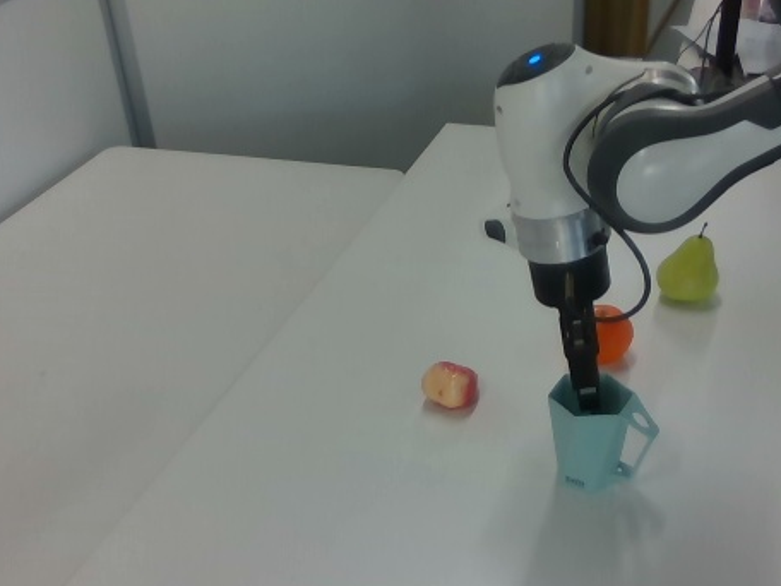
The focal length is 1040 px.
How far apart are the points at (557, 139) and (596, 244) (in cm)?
11.3
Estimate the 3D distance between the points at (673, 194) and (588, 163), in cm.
12.4
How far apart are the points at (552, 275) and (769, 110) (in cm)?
25.5
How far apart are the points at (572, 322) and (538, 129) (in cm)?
20.1
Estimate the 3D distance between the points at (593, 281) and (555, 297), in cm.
3.8
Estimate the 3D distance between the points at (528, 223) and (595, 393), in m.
0.194
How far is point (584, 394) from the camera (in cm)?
104.0
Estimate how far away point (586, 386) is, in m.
1.013
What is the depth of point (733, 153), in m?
0.797
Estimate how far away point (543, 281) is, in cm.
98.8
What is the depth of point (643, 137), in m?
0.800
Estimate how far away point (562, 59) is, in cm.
86.7
